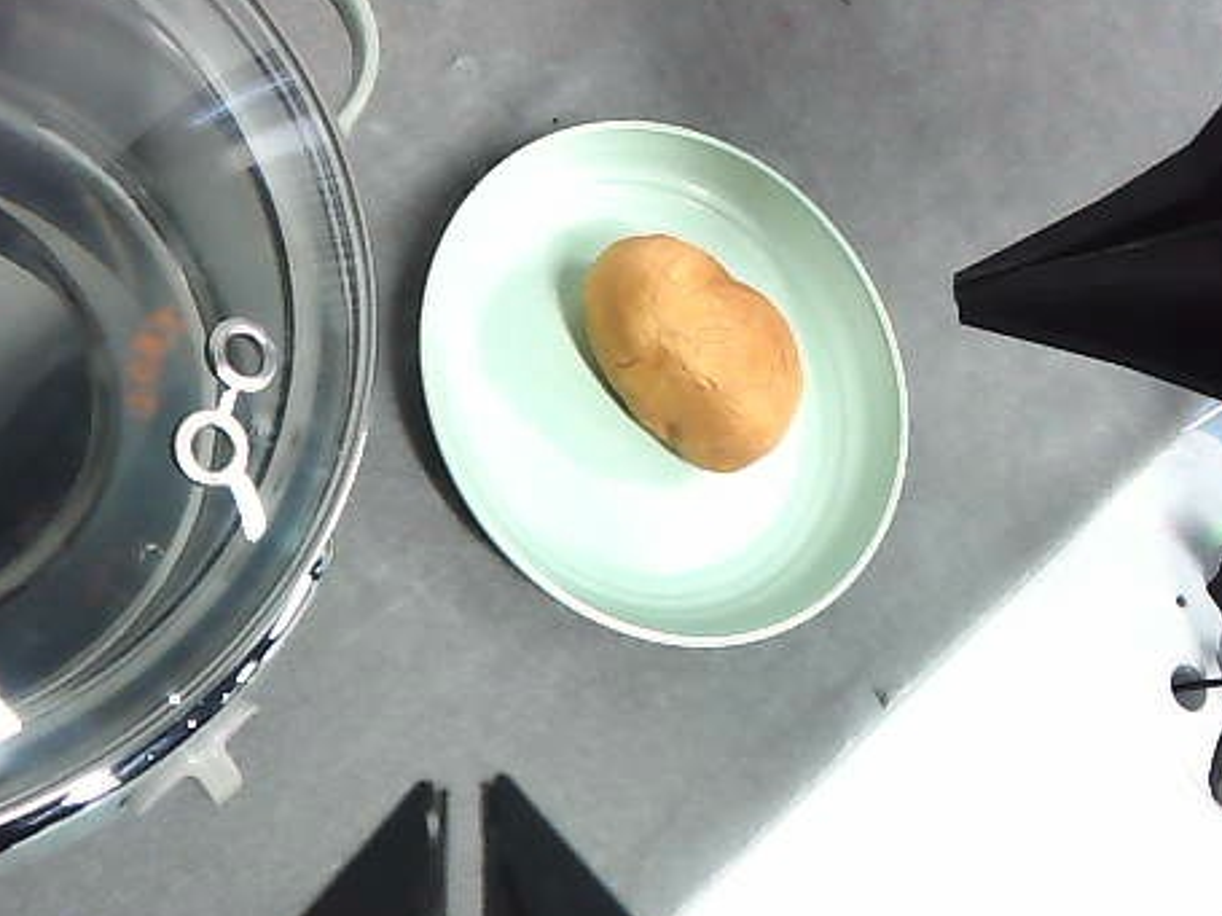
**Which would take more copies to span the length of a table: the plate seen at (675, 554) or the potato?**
the potato

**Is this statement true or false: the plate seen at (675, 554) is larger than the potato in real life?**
true

